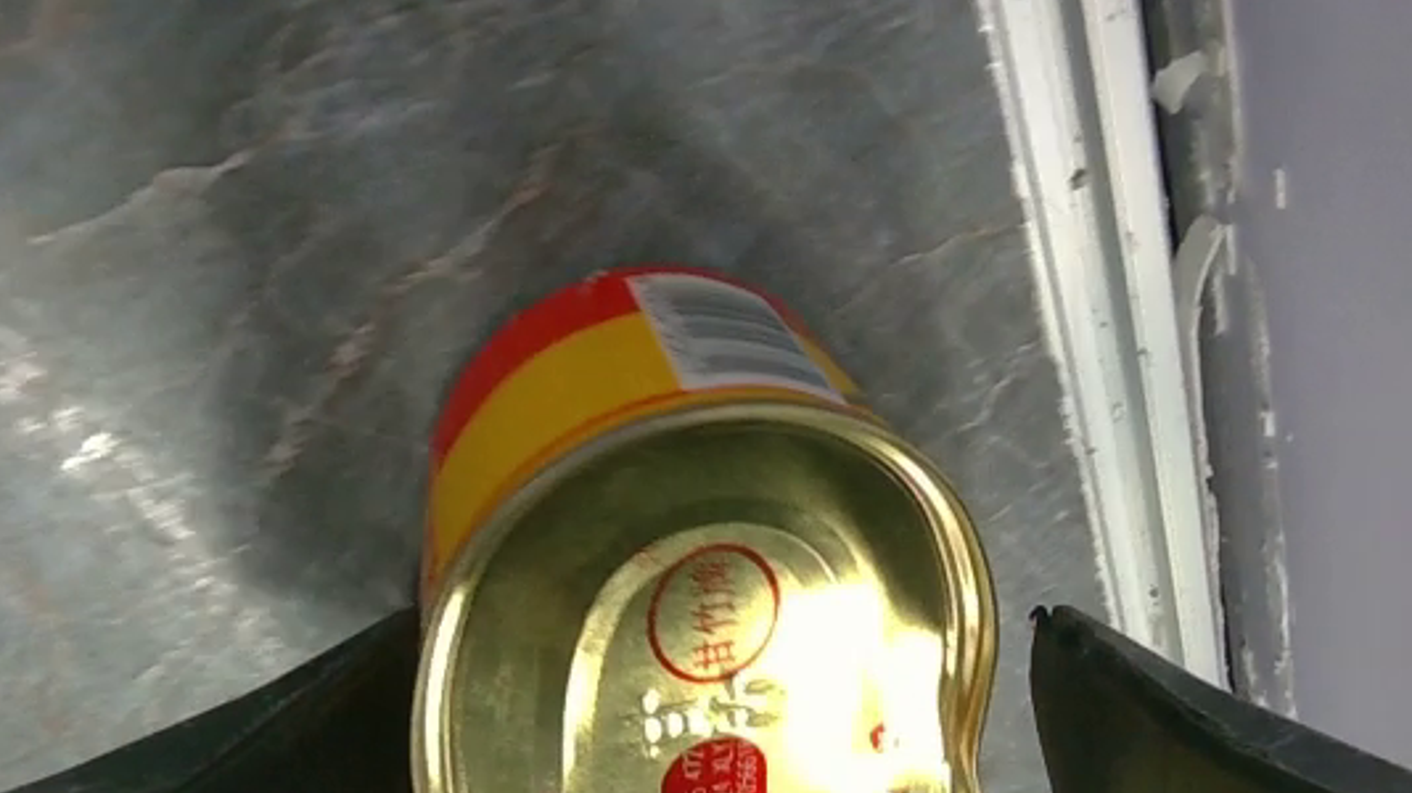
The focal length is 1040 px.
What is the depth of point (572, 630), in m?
0.11
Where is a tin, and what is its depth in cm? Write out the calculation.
Position in the image: (707, 678)
Edges: (418, 699), (980, 734)
Size in pixels = √((980 - 418)² + (734 - 699)²) = 563 px
Actual size ≈ 6.6 cm
Distance from the camera = focal length · actual size / size in pixels = 1040 · 6.6 / 563 = 12.2 cm
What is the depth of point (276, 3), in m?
0.10
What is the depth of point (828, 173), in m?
0.13
